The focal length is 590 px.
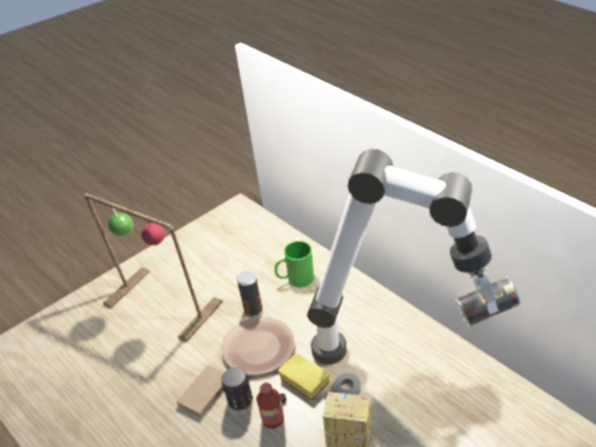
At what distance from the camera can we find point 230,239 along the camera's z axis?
1868 millimetres

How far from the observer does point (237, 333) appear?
1560 mm

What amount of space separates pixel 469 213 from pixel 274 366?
0.657m

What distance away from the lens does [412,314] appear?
1567 millimetres

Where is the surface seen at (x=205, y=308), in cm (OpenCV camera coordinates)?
(-25.3, 23.7, 164.0)

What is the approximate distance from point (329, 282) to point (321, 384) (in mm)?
281

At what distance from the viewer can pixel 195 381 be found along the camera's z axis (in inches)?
56.91

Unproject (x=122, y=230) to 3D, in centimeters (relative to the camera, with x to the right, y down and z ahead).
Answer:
(-42.6, 2.4, 150.6)

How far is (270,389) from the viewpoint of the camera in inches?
50.32

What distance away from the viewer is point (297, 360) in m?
1.442

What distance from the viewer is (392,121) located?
1433mm

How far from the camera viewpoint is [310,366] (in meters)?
1.426

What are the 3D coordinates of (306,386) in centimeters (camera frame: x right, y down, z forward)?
(2.1, 39.3, 138.2)

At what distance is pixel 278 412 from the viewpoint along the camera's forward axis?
4.311 ft
